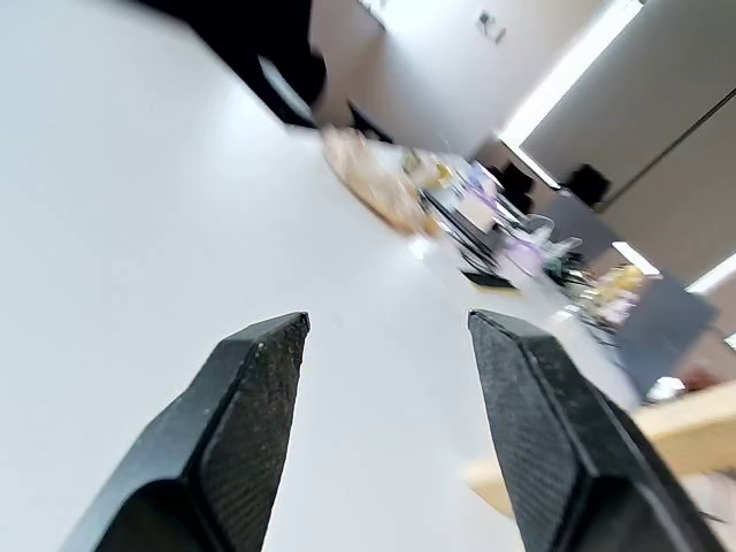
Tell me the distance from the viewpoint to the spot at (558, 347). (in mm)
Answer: 71mm.
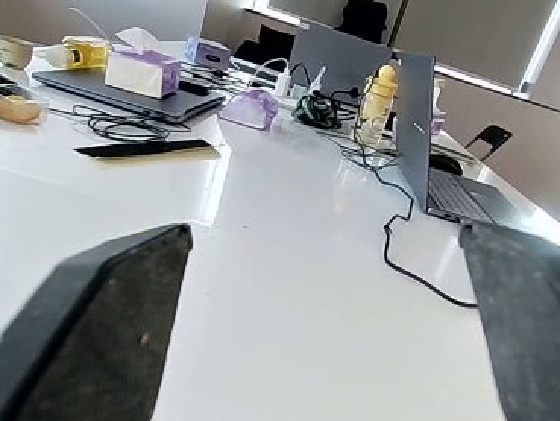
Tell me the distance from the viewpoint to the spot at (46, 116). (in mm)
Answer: 646mm.
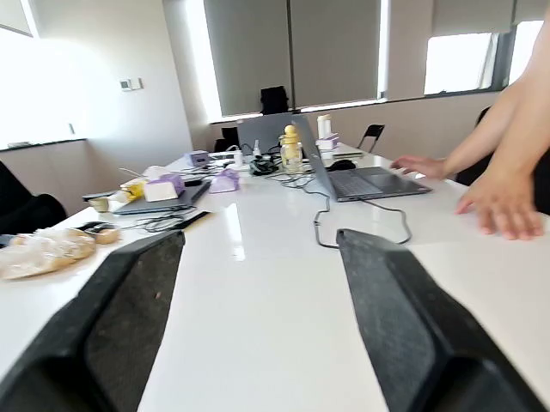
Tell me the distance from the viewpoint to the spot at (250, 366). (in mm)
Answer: 266mm.
